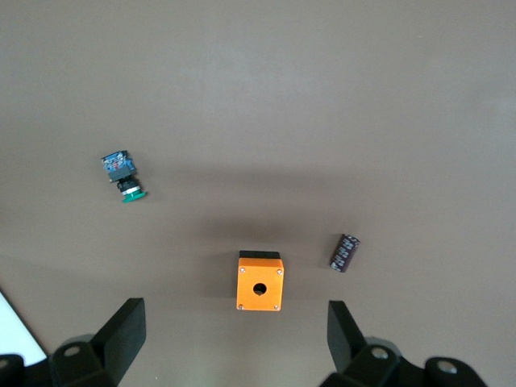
What lateral offset separates the button at (123,177) from the gripper's fingertips? [cm] Roughly is fine. Answer in a sentence. -> Measured sideways from the fingers, the position of the button at (123,177) is 20cm to the left.
Please estimate how far the button at (123,177) lies ahead of the gripper tips along its pointing axis. [cm] Roughly is fine. Answer in a sentence. -> The along-axis distance from the fingertips to the button at (123,177) works out to 33cm.
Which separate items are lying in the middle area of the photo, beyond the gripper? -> There is an orange box with a round hole, a green-ended push-button switch part, and a small dark cylinder with pale markings.
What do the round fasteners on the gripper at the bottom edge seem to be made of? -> They seem to be made of metal.
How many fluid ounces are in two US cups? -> Two US cups contain 16 US fluid ounces.
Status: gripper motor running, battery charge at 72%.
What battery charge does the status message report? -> The battery charge is reported as 72%.
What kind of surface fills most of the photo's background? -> It is a plain, smooth, greyish surface.
